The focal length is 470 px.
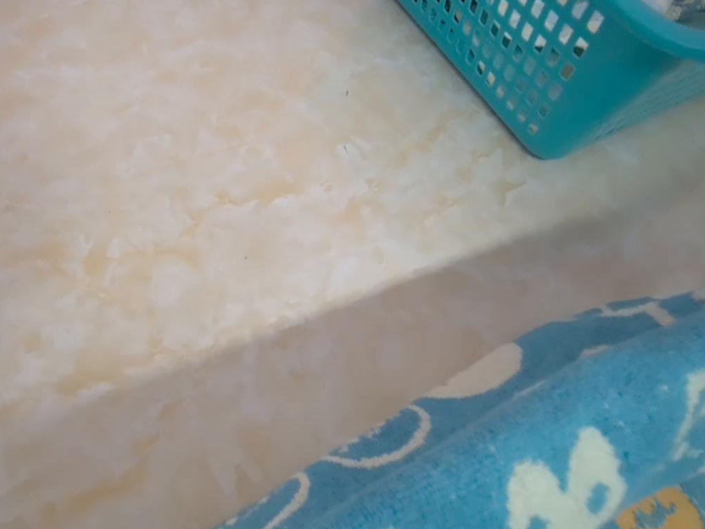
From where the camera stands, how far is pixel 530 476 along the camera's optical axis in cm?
13.2

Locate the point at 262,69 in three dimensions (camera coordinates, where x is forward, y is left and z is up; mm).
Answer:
(333, 65, 123)

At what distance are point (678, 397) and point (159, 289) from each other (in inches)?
8.29

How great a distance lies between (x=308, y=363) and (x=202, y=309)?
61 millimetres

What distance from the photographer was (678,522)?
242 millimetres

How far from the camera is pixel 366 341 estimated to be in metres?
0.25

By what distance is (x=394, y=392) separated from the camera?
0.24 meters

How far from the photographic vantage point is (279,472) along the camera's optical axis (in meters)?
0.20

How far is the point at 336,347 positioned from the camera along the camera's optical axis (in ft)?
0.80

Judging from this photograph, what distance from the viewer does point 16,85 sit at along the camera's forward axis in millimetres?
275

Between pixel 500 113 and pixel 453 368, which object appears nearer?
pixel 453 368

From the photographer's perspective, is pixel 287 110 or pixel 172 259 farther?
pixel 287 110

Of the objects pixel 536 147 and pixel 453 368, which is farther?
pixel 536 147

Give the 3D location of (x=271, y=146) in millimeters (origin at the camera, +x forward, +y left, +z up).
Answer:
(301, 53, 68)

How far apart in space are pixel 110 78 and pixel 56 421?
0.700ft

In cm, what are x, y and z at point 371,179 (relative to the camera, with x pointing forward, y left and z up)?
(30.7, -0.8, 4.7)

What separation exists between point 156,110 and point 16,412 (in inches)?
7.53

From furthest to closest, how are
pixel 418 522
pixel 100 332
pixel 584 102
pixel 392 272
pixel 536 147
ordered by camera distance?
pixel 536 147 > pixel 584 102 > pixel 392 272 > pixel 100 332 > pixel 418 522

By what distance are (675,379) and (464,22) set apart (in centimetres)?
25.1

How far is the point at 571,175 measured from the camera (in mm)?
349

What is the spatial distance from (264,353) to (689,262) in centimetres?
26.5

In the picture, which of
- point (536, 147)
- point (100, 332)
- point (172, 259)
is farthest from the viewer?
point (536, 147)

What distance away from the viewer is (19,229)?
22.8 centimetres
